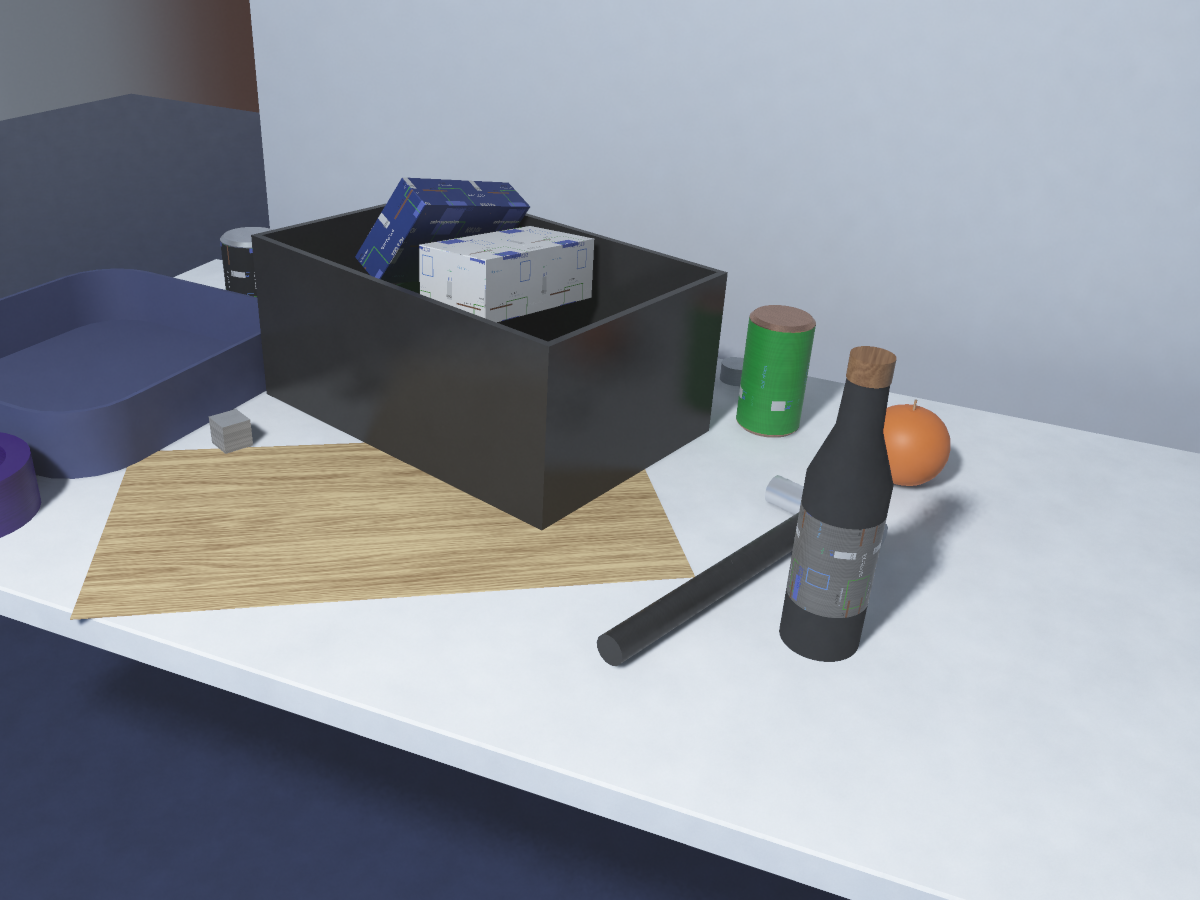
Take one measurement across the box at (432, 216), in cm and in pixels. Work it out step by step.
Physical size ≈ 17.0 cm
Edge pixels: (356, 258), (496, 182)
Apparent size = √((496 - 356)² + (258 - 182)²) = 159 px
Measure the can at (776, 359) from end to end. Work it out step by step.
Physical size ≈ 13.2 cm
Edge pixels: (765, 436), (784, 306)
Apparent size = √((784 - 765)² + (436 - 306)²) = 131 px
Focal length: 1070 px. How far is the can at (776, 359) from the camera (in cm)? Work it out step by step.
Depth = focal length · physical size / apparent size = 1070 · 13.2 / 131 = 107.8 cm
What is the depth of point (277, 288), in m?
1.040
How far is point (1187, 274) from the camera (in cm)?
118.1
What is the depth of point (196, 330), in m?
1.235
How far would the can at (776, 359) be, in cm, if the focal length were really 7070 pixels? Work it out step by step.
Depth = focal length · physical size / apparent size = 7070 · 13.2 / 131 = 712.4 cm
